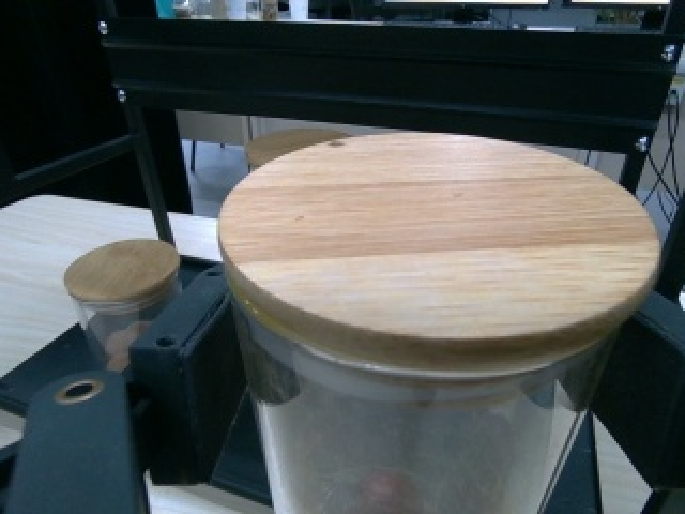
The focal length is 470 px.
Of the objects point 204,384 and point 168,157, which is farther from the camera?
point 168,157

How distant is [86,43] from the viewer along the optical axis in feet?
4.708

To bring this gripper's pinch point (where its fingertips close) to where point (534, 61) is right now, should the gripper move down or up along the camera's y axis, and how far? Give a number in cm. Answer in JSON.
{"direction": "up", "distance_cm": 12.3}

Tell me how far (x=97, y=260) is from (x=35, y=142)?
1.347 m

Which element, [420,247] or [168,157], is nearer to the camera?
[420,247]

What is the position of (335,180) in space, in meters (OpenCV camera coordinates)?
(-0.001, -0.013, 0.082)

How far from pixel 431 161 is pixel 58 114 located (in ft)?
5.424

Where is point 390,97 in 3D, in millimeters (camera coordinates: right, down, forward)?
(33, -108, 314)

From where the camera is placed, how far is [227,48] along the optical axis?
13.30 inches

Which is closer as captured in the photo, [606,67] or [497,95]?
[606,67]

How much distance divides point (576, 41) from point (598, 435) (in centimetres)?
24.3

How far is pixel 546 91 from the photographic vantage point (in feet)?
0.902

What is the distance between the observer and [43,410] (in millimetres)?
62

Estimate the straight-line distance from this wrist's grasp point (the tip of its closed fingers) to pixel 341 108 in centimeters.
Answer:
24.5

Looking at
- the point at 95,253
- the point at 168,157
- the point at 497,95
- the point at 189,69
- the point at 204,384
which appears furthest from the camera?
the point at 168,157

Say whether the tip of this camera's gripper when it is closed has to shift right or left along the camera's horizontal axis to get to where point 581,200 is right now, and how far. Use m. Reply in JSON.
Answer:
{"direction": "right", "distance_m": 0.025}

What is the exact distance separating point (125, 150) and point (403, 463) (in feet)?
1.321

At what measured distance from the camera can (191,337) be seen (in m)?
0.072

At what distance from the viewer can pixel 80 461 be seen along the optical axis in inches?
2.06

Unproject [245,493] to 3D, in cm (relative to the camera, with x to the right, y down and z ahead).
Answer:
(-5.3, 12.9, 25.6)

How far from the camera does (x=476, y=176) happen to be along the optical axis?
0.083 meters

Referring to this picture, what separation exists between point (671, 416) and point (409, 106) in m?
0.273

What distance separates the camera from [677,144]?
1.342 metres

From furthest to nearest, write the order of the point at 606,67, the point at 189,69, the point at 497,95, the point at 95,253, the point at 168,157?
1. the point at 168,157
2. the point at 189,69
3. the point at 95,253
4. the point at 497,95
5. the point at 606,67

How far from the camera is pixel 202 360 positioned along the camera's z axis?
0.072 metres

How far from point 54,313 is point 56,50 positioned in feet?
4.214

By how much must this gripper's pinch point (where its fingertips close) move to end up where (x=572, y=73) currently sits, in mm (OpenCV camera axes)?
(121, -114, 153)
